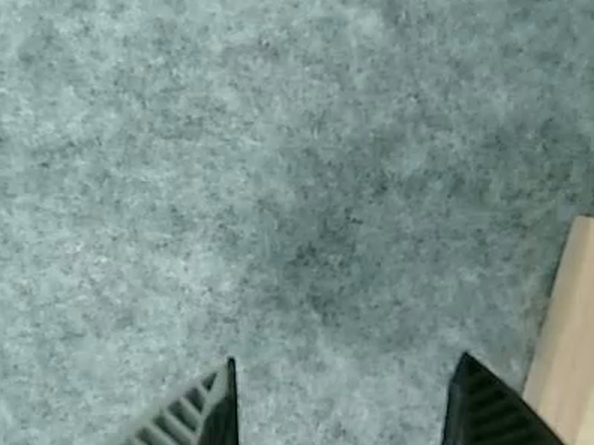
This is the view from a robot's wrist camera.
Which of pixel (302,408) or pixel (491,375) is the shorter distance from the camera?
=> Pixel (491,375)
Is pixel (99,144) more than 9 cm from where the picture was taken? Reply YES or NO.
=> YES
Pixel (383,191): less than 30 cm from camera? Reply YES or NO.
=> YES
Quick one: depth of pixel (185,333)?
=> 13.5 cm
